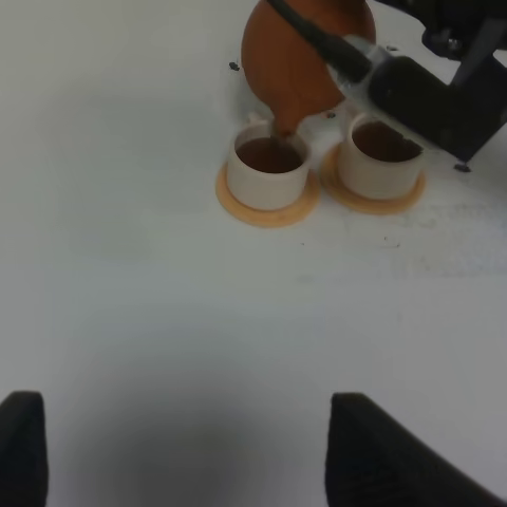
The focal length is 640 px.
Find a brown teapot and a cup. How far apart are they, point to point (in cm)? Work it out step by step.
Brown teapot: at (285, 71), depth ≈ 38.6 cm
Cup: at (378, 180), depth ≈ 43.1 cm
Gap across the image ≈ 9.2 cm
Depth gap = 43.1 - 38.6 = 4.5 cm
Total distance = √(gap across the image² + depth gap²) = √(9.2² + 4.5²) = 10.2 cm
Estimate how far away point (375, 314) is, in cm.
39.8
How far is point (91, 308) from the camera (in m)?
0.400
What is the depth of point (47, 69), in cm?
54.1
